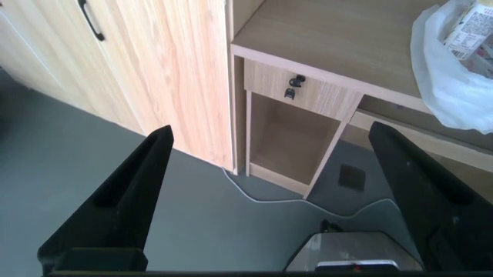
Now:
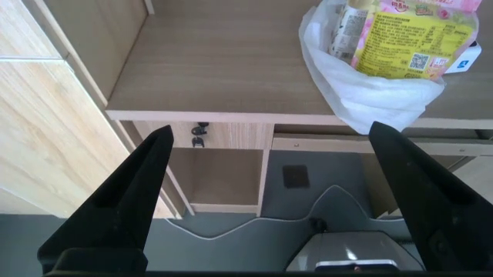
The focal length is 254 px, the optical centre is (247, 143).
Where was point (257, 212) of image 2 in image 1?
[305, 195]
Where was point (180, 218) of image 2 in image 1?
[236, 174]
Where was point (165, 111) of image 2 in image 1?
[275, 56]
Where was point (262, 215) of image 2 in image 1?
[308, 199]
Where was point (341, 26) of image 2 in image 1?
[461, 22]
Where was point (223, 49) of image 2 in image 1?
[335, 24]
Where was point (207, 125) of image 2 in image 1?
[303, 80]
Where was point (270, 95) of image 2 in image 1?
[368, 69]
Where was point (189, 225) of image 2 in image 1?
[242, 183]
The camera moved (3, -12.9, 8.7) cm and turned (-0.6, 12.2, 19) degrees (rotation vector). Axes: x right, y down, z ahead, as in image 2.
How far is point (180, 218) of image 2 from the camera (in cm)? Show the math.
Same point in image 1: (236, 174)
Lens distortion: small
With the camera's turn undone = (236, 174) rotated by (0.6, -12.2, -19) degrees = (192, 183)
Disparity in y = 183 - 218 = -35 px
Pixels from centre = 183 - 143 = 40 px
Depth = (focal length * move down - pixels from centre * move ahead) / disparity = (254 * (-12.9) - 40 * 8.7) / (-35) = (-3276.6 - 348) / (-35) = -3624.6 / (-35) = 103.6 cm
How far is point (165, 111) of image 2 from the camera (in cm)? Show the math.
Same point in image 1: (275, 56)
Lens distortion: small
With the camera's turn undone = (275, 56) rotated by (0.6, -12.2, -19) degrees = (191, 57)
Disparity in y = 57 - 111 = -54 px
Pixels from centre = 57 - 143 = -86 px
Depth = (focal length * move down - pixels from centre * move ahead) / disparity = (254 * (-12.9) - (-86) * 8.7) / (-54) = (-3276.6 - (-748.2)) / (-54) = -2528.4 / (-54) = 46.8 cm
